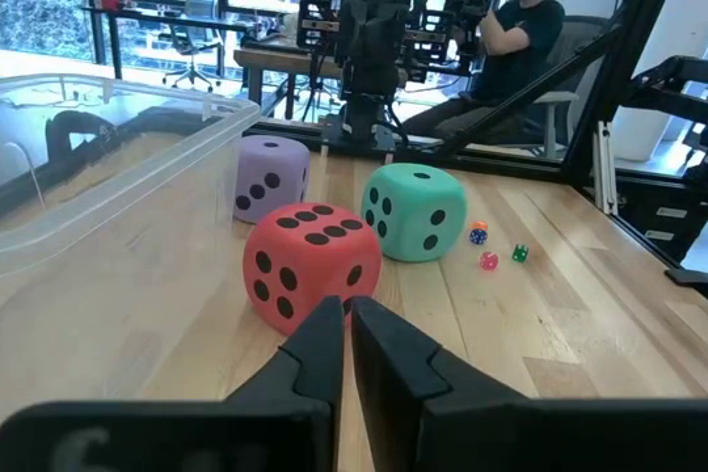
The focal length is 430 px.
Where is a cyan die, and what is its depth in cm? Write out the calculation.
Location: (412, 198)
Opposite edges: (361, 213), (466, 213)
Apparent span = 466 − 361 = 105 px
Physical span ≈ 10.6 cm
Distance = focal length × physical span / apparent span = 430 × 10.6 / 105 = 43.4 cm
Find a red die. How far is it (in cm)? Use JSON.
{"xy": [314, 255], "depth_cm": 28.4}
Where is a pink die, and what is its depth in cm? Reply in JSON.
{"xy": [488, 261], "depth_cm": 44.0}
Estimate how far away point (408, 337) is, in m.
0.080
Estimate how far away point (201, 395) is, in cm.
26.7
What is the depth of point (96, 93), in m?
0.350
